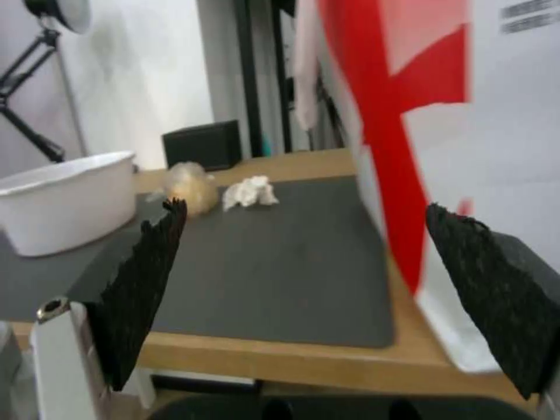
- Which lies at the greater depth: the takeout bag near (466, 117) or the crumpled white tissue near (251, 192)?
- the crumpled white tissue
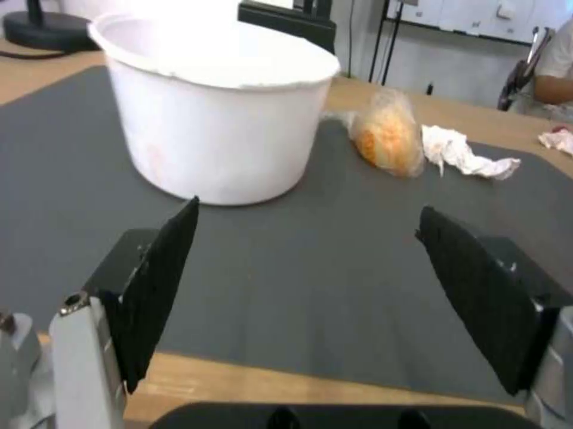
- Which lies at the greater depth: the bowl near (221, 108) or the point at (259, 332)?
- the bowl near (221, 108)
